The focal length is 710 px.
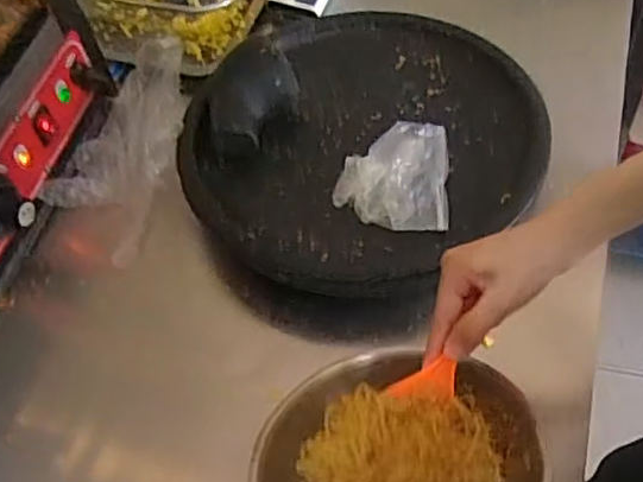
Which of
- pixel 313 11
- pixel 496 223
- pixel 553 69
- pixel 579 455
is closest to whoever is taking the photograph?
pixel 496 223

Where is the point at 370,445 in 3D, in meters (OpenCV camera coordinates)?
(0.031, 0.127, 0.432)

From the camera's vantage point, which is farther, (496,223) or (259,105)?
(259,105)

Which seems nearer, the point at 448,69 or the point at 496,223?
the point at 496,223

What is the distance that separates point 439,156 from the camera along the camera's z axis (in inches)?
25.78

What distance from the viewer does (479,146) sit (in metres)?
0.68

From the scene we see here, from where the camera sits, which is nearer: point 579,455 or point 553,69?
point 579,455

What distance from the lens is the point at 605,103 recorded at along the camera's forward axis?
1.36 meters

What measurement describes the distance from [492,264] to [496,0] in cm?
87.5

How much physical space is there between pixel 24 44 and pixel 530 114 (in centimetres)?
48.2

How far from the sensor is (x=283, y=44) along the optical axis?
2.486 ft

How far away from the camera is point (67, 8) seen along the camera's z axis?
71.4 cm

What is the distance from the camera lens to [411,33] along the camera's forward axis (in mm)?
758

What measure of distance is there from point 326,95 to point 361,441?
39.6 cm

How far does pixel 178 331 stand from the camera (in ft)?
2.25

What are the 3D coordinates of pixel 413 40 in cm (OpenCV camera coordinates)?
(9.9, -21.2, 75.6)

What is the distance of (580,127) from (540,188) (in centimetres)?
88.3

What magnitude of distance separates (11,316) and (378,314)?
32.9 centimetres

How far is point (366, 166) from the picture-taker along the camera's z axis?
635mm

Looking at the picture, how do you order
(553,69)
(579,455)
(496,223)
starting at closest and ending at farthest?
(496,223) → (579,455) → (553,69)

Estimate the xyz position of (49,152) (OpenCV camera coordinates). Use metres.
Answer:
(-0.249, -0.081, 0.709)

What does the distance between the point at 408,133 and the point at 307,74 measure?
138 millimetres

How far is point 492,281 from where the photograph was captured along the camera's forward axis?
452mm
